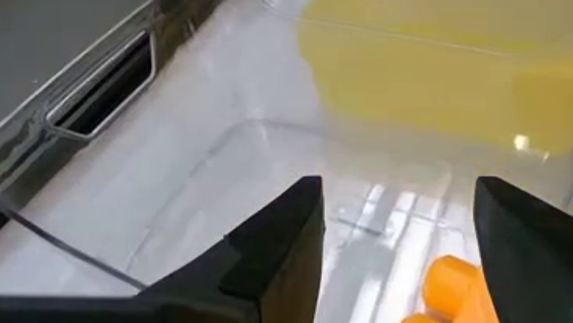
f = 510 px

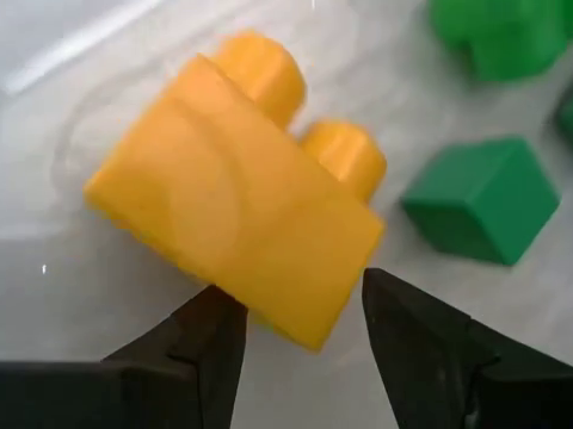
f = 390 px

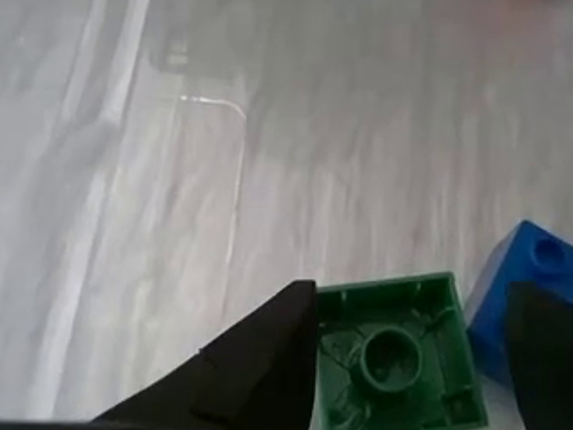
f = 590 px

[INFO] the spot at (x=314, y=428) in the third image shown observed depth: 13.3 centimetres.
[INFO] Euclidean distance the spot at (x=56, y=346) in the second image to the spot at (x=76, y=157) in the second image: 5.6 centimetres.
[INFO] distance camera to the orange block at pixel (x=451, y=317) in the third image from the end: 22.1 centimetres.
